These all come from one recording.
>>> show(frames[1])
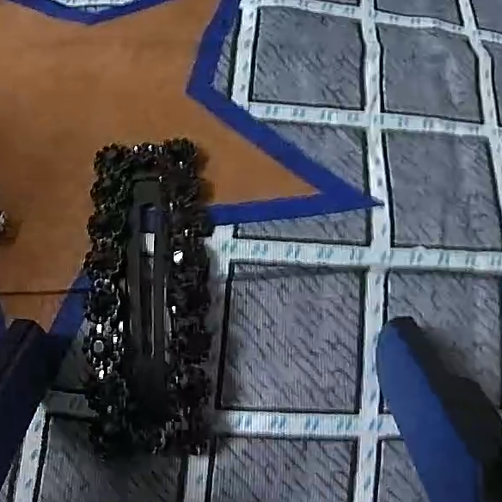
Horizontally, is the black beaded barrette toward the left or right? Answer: Left.
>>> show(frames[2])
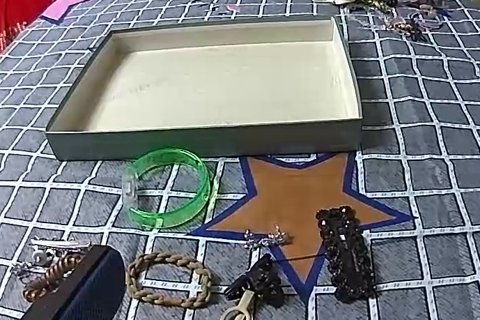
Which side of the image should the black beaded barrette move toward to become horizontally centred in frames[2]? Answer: Left.
